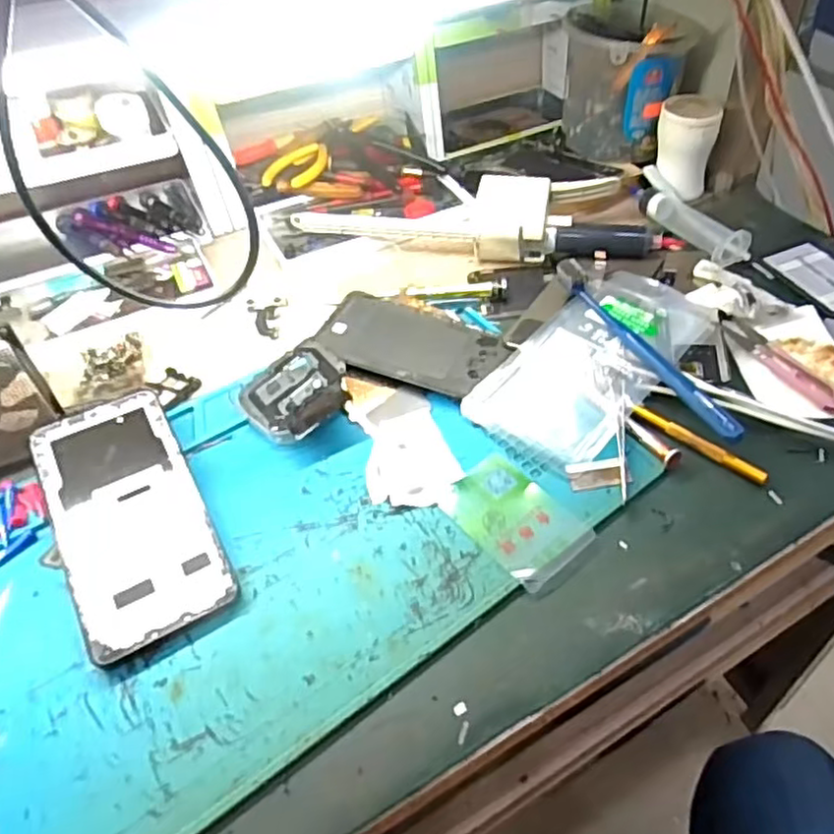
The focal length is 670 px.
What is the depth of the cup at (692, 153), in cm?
62.8
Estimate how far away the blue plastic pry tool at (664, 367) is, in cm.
46.4
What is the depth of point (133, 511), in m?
0.383
